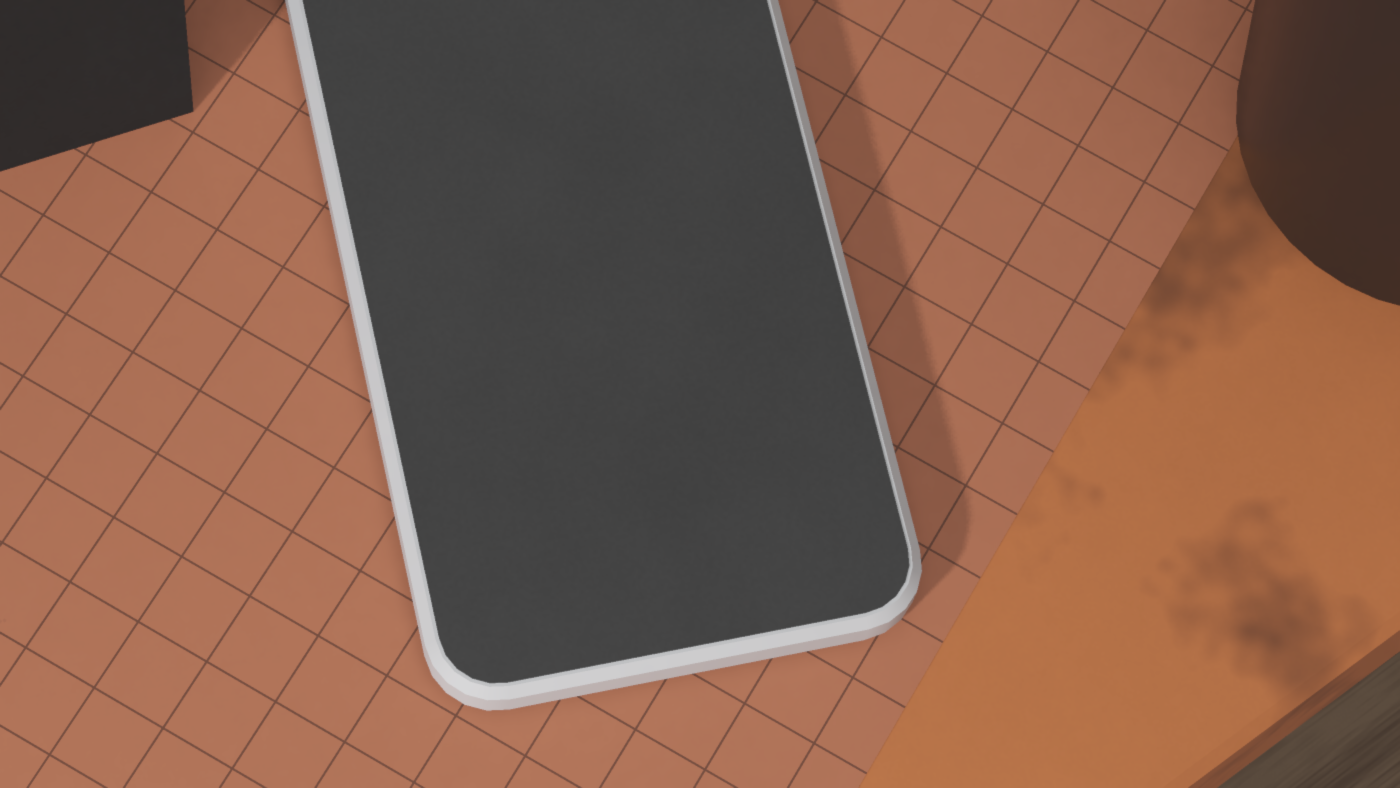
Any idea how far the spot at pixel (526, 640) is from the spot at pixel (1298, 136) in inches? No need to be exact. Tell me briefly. roughly 5 in
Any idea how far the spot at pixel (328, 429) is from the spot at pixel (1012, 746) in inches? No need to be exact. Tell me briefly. roughly 4 in
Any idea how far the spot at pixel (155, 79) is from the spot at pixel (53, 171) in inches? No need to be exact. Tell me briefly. roughly 1 in
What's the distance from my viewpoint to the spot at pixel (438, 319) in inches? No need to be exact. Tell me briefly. Approximately 23 in.
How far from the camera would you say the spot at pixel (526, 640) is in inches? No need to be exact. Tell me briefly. The camera is 23 in from the spot at pixel (526, 640).
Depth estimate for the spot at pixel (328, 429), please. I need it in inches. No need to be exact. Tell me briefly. Its depth is about 23 in.
